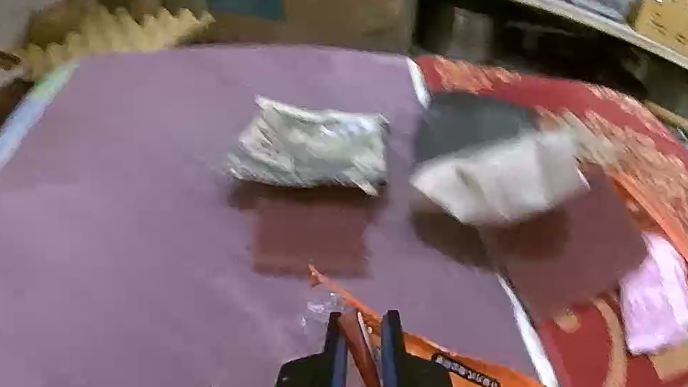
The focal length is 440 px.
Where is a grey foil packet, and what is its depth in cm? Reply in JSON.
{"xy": [311, 149], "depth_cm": 25.7}
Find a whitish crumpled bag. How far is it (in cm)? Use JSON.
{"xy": [503, 183], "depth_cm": 17.9}
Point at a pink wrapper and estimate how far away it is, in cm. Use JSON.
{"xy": [655, 295], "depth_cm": 19.9}
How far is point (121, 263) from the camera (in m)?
0.195
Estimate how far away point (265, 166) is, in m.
0.232
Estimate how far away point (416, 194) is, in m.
0.269
